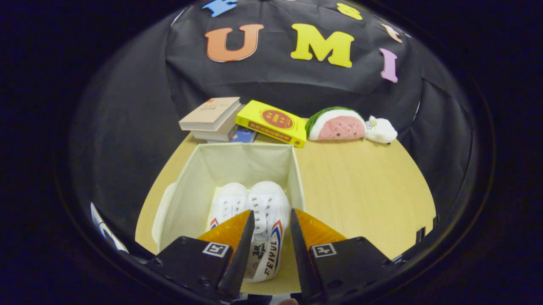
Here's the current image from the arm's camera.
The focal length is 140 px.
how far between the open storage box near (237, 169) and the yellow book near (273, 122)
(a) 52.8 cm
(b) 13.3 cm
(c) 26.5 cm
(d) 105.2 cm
c

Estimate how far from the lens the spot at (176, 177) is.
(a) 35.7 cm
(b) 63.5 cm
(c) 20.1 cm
a

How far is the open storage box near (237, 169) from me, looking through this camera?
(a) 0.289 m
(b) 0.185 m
a

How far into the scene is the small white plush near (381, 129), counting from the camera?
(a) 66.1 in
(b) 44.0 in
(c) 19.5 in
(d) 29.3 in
c

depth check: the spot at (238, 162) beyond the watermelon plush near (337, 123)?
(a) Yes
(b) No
b

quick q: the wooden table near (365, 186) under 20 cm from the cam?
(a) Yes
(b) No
b

